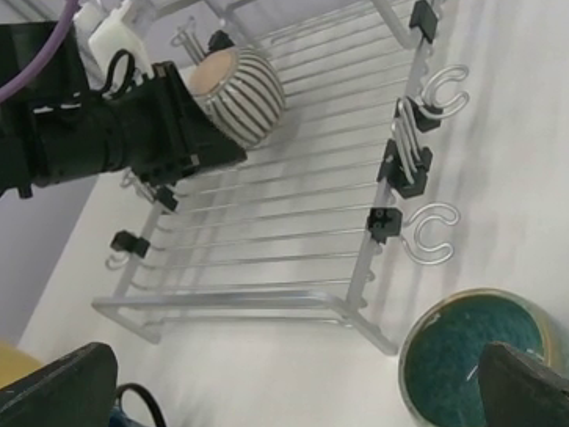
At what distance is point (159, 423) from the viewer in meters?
0.57

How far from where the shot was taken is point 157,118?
532 mm

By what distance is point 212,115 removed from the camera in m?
0.60

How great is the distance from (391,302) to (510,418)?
385 millimetres

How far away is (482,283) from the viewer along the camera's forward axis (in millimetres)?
462

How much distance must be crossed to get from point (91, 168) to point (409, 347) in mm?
286

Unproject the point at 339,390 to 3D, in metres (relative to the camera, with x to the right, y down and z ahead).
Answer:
(0.044, 0.143, 0.486)

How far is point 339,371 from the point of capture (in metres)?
0.50

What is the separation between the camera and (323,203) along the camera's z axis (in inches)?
24.54

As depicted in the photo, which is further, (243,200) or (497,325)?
(243,200)

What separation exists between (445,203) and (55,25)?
1.105ft

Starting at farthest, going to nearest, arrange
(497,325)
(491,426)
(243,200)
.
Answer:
(243,200)
(497,325)
(491,426)

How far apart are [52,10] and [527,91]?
747 mm

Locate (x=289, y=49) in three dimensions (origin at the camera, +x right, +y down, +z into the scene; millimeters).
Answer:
(7, -215, 837)

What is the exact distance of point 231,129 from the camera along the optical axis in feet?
2.01

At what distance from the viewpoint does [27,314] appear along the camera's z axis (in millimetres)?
929

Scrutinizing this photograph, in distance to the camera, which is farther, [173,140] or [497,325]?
[173,140]

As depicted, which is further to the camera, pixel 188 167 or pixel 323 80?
pixel 323 80

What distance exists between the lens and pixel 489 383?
0.448ft

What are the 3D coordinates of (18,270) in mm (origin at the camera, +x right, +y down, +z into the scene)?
(-397, 86, 925)

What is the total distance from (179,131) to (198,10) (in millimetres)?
395

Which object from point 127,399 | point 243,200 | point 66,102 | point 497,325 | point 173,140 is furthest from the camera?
point 243,200

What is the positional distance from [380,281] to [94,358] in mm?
409
